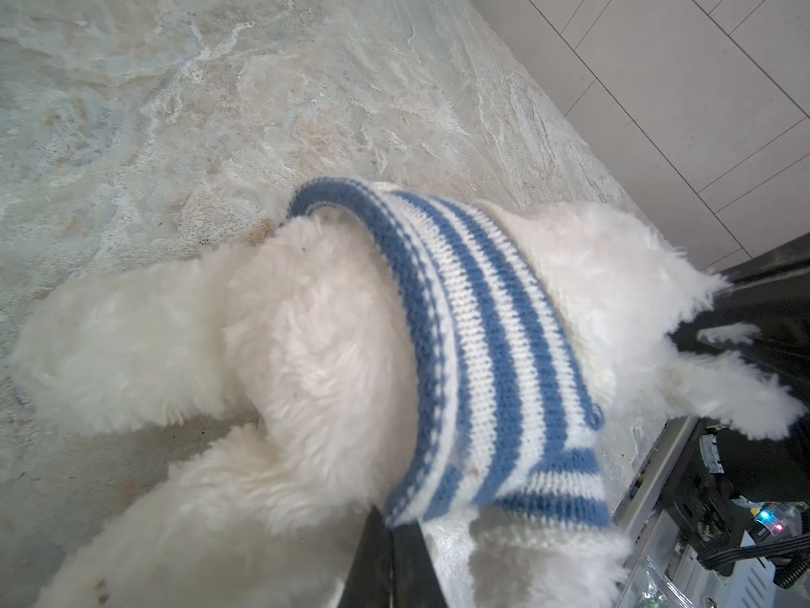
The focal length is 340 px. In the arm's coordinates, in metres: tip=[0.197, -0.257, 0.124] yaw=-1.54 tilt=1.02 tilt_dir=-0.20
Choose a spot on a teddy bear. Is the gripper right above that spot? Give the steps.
Teddy bear: at (432, 338)
Where the gripper would land: (387, 519)
Error right in the image ≈ -0.004 m
Error up in the image ≈ 0.034 m
Image right, in the arm's axes = (cos(yaw), sin(yaw)) = (cos(-1.54), sin(-1.54)) = (0.031, -1.000)
Image up, in the arm's axes = (-sin(yaw), cos(yaw)) = (1.000, 0.031)
Move = error right × image right + error up × image up = -0.004 × (0.031, -1.000) + 0.034 × (1.000, 0.031) = (0.034, 0.005) m
Target = tip + move = (0.197, -0.257) + (0.034, 0.005) = (0.231, -0.252) m
Length of the move = √(0.034² + 0.005²) = 0.034 m
Lined up (within 0.02 m)? 0.034 ≥ 0.02, so no
